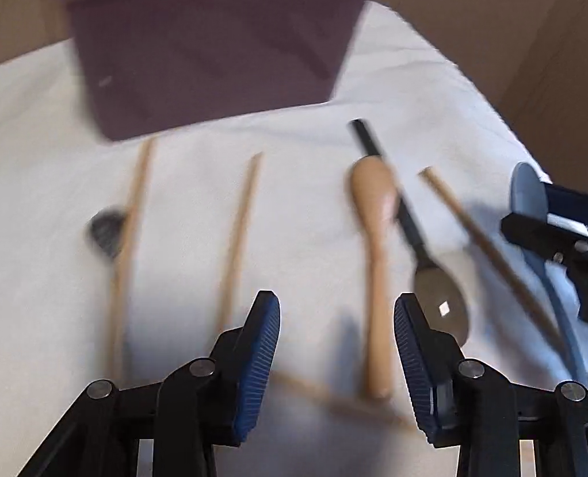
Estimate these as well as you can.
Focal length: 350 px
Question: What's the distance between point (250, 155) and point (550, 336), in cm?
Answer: 21.9

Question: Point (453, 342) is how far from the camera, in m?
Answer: 0.085

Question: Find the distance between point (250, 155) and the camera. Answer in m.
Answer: 0.211

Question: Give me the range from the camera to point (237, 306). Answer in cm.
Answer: 16.4

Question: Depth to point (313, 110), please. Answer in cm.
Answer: 23.9

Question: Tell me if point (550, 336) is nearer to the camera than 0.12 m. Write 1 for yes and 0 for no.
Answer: 0

